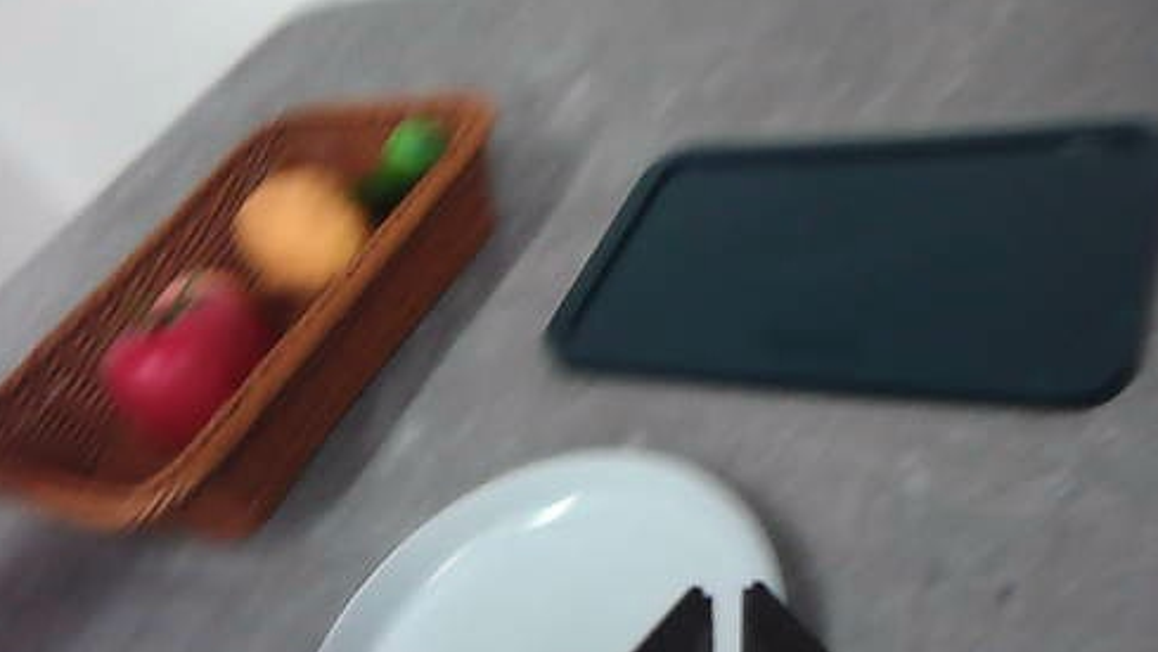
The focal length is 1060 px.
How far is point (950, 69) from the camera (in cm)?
55.3
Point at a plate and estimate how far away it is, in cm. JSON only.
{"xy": [496, 622], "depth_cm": 40.5}
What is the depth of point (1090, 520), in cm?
35.0
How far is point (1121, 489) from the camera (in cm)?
35.4
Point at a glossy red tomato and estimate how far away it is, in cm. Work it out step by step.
Location: (169, 373)
Edge pixels: (125, 417), (247, 294)
Apparent size = √((247 − 125)² + (417 − 294)²) = 173 px
Physical size ≈ 8.7 cm
Distance = focal length × physical size / apparent size = 1060 × 8.7 / 173 = 53.3 cm
